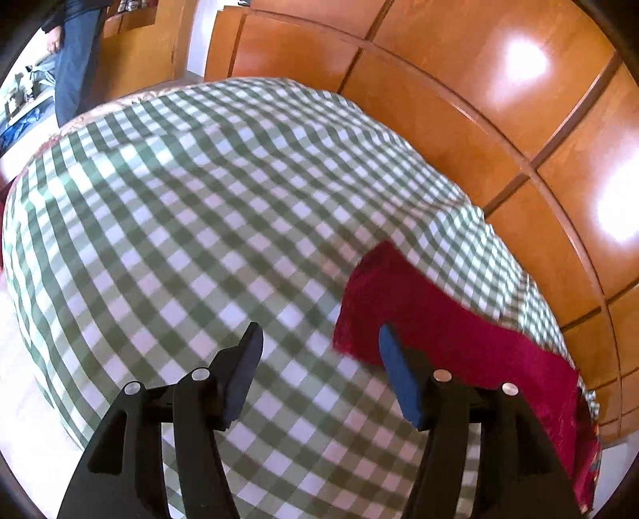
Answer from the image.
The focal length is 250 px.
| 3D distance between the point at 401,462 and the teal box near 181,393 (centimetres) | Not found. |
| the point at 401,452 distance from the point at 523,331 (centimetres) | 27.0 |
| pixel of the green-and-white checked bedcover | 200,208 |
